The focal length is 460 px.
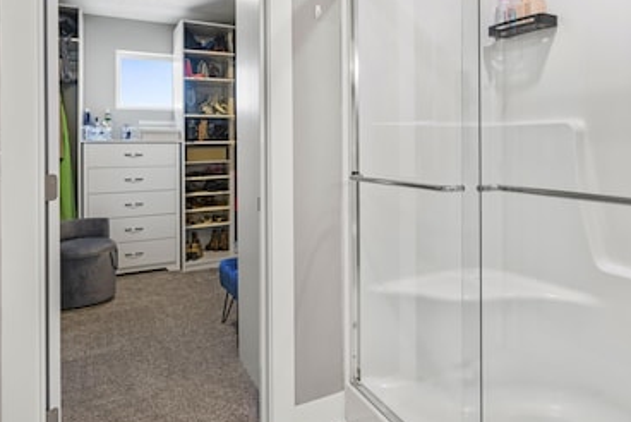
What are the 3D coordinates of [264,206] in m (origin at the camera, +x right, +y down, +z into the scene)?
(-0.19, -0.03, 1.97)

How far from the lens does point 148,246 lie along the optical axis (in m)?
4.83

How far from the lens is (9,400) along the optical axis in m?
1.70

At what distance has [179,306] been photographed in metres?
3.87

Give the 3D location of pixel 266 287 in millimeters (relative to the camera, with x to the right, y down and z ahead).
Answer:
(-183, 302, 2021)

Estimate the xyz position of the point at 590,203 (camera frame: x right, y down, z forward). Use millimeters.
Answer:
(1163, -30, 1799)

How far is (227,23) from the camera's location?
4.97 metres

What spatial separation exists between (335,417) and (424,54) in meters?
1.65

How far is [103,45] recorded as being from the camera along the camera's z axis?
16.2 ft

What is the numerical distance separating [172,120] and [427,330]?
162 inches

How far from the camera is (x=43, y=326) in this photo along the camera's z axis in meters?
1.74

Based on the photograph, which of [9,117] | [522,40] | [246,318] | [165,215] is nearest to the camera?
[9,117]

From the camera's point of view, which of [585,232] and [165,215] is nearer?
[585,232]

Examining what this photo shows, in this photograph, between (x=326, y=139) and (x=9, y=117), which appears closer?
(x=9, y=117)

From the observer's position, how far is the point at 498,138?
1.88m

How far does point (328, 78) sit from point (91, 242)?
2.87 metres

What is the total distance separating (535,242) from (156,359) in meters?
2.22

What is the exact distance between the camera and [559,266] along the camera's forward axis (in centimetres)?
194

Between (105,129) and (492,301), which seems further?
(105,129)

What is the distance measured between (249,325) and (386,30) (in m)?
1.62

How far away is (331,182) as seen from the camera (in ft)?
6.79

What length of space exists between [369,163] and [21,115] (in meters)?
1.26

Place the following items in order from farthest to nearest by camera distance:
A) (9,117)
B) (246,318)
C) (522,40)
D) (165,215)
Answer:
(165,215)
(246,318)
(522,40)
(9,117)
